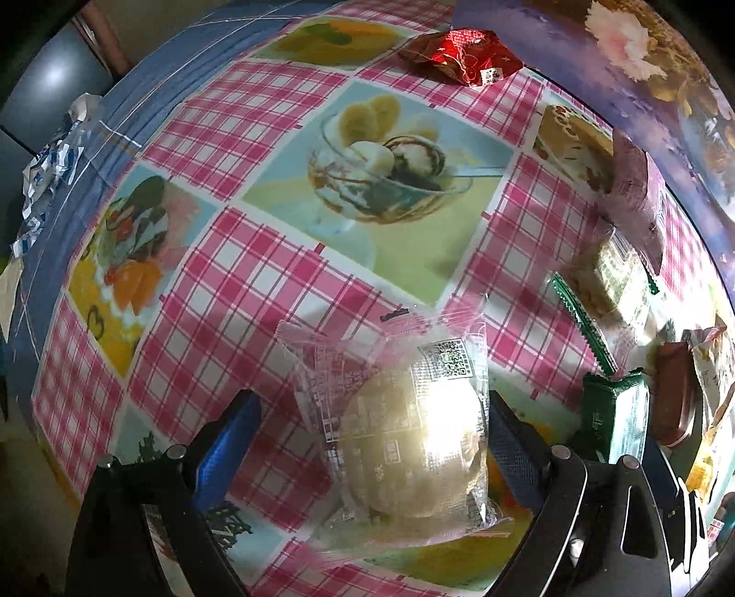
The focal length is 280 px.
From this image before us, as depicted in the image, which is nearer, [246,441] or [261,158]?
[246,441]

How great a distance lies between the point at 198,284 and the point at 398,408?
112 millimetres

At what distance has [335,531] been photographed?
4.11 inches

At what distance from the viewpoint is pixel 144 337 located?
11.9 cm

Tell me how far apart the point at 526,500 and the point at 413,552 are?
7.6 cm

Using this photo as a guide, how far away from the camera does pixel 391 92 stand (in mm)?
140

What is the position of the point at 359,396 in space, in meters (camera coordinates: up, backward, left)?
(-0.023, -0.080, 0.002)

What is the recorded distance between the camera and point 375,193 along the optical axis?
5.06 inches

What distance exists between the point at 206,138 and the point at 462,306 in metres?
0.19

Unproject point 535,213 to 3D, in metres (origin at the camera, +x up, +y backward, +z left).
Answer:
(0.056, -0.127, -0.092)

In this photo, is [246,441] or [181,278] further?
[181,278]

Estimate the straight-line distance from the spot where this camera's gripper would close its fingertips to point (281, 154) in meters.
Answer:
0.13

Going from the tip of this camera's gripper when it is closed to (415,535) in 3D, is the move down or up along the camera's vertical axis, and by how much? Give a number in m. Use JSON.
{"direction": "down", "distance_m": 0.037}

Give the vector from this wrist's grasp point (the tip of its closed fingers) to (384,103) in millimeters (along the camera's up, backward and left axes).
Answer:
(166, -8, -11)

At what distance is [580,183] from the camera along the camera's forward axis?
0.13 m

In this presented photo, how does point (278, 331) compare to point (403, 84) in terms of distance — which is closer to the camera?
point (278, 331)

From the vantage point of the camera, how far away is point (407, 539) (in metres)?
0.07

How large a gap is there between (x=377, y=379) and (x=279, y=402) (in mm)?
57

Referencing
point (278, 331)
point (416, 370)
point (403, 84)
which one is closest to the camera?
point (416, 370)

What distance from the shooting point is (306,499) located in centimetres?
10.7

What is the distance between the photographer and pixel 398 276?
0.12 metres

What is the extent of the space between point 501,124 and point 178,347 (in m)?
0.23

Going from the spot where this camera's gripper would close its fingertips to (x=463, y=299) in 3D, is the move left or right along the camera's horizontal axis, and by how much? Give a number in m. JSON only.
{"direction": "right", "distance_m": 0.043}

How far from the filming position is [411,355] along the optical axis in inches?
3.26

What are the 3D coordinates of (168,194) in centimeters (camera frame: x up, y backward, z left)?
(7.6, -13.3, 12.4)

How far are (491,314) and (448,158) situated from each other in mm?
87

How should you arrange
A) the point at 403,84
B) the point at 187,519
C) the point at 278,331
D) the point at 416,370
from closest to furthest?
the point at 187,519
the point at 416,370
the point at 278,331
the point at 403,84
